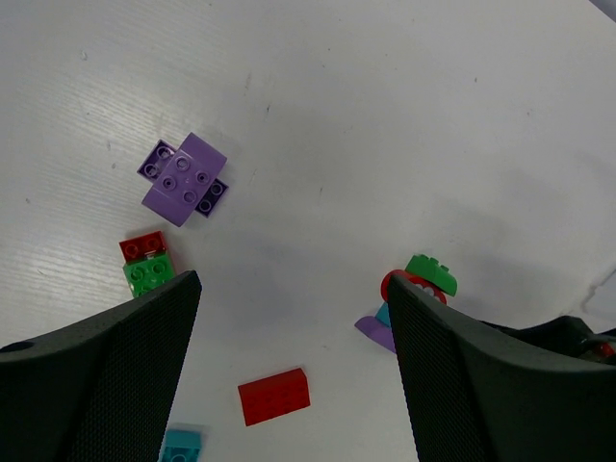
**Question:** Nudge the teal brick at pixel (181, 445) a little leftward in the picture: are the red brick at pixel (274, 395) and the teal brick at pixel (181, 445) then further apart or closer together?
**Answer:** further apart

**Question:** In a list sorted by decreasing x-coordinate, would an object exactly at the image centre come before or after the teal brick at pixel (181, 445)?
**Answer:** before

